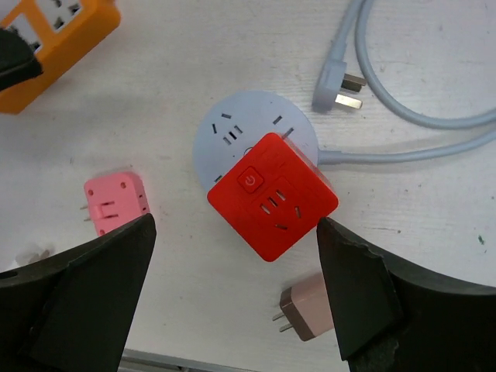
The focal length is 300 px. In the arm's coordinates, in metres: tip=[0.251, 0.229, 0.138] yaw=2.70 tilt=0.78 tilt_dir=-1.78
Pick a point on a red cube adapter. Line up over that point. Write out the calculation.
Red cube adapter: pixel (274, 195)
Spot straight below the gripper: (250, 210)
Offset right in the image ≈ 0.014 m
Offset up in the image ≈ 0.010 m
Image right, in the arm's axes = (cos(yaw), sin(yaw)) = (cos(2.70), sin(2.70)) = (-0.904, 0.427)
Image up, in the arm's axes = (-sin(yaw), cos(yaw)) = (-0.427, -0.904)
Move = offset right × image right + offset up × image up = 0.014 × (-0.904, 0.427) + 0.010 × (-0.427, -0.904) = (-0.017, -0.003) m
Goal = tip + move = (0.251, 0.229) + (-0.017, -0.003) = (0.234, 0.226) m
Length of the move = √((-0.017)² + (-0.003)²) = 0.017 m
Lined up before the move (within 0.02 m)? 0.017 < 0.02, so yes
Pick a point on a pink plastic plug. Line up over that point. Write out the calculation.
Pink plastic plug: pixel (116, 195)
Spot straight below the gripper: (250, 210)
Offset right in the image ≈ -0.144 m
Offset up in the image ≈ -0.006 m (measured parallel to the ground, though from here the point appears above the landing spot)
Image right, in the arm's axes = (cos(yaw), sin(yaw)) = (cos(2.70), sin(2.70)) = (-0.904, 0.427)
Image up, in the arm's axes = (-sin(yaw), cos(yaw)) = (-0.427, -0.904)
Move = offset right × image right + offset up × image up = -0.144 × (-0.904, 0.427) + (-0.006) × (-0.427, -0.904) = (0.133, -0.056) m
Goal = tip + move = (0.251, 0.229) + (0.133, -0.056) = (0.384, 0.173) m
Length of the move = √(0.133² + (-0.056)²) = 0.144 m
Lined up before the move (within 0.02 m)? 0.144 ≥ 0.02, so no
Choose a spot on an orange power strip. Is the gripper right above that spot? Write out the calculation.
Orange power strip: pixel (60, 30)
Spot straight below the gripper: (250, 210)
Offset right in the image ≈ -0.176 m
Offset up in the image ≈ 0.135 m
Image right, in the arm's axes = (cos(yaw), sin(yaw)) = (cos(2.70), sin(2.70)) = (-0.904, 0.427)
Image up, in the arm's axes = (-sin(yaw), cos(yaw)) = (-0.427, -0.904)
Move = offset right × image right + offset up × image up = -0.176 × (-0.904, 0.427) + 0.135 × (-0.427, -0.904) = (0.101, -0.197) m
Goal = tip + move = (0.251, 0.229) + (0.101, -0.197) = (0.352, 0.032) m
Length of the move = √(0.101² + (-0.197)²) = 0.221 m
Lined up (within 0.02 m)? 0.221 ≥ 0.02, so no
